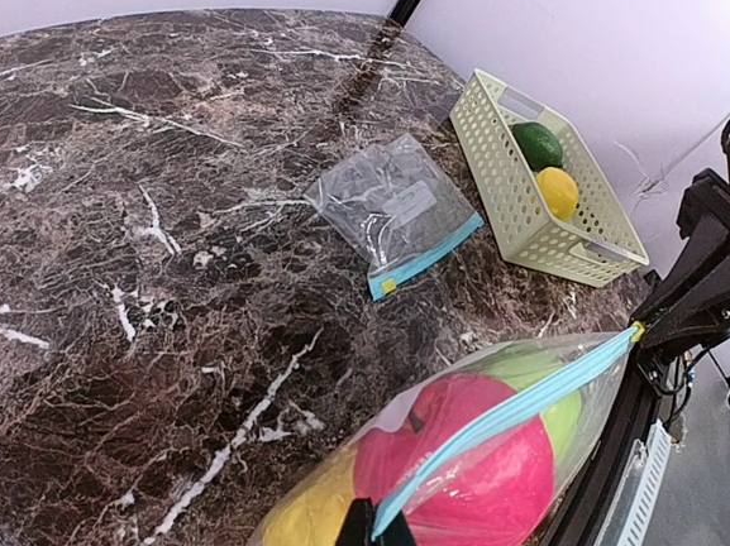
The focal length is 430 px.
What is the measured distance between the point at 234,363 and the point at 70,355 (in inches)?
4.13

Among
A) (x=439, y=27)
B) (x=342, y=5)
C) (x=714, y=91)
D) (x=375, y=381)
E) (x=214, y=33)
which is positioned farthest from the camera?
(x=439, y=27)

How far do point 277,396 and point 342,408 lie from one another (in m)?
0.045

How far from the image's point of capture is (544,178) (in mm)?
520

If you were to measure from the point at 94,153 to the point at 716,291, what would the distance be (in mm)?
432

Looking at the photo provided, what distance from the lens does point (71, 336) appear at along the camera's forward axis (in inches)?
8.62

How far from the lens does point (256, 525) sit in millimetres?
211

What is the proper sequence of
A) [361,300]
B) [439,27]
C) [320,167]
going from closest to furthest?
[361,300] → [320,167] → [439,27]

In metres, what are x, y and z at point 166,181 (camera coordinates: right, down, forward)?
(-0.156, -0.073, 0.313)

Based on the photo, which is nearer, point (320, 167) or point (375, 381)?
point (375, 381)

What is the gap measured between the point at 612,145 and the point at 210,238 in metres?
0.689

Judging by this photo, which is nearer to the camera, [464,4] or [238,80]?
[238,80]

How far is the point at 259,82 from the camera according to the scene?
1.448ft

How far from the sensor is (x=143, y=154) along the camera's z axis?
1.043 ft

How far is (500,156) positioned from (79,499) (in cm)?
49.8

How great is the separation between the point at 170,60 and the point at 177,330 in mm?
318

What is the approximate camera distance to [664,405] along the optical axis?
464 mm

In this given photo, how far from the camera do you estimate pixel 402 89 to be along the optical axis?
586 millimetres

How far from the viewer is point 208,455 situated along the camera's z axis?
0.729 feet

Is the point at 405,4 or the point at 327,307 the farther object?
the point at 405,4

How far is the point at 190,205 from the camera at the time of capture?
313 mm

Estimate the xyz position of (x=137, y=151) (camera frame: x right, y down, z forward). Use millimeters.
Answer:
(-188, -102, 317)

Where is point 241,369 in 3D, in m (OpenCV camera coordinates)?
(-0.078, 0.061, 0.262)
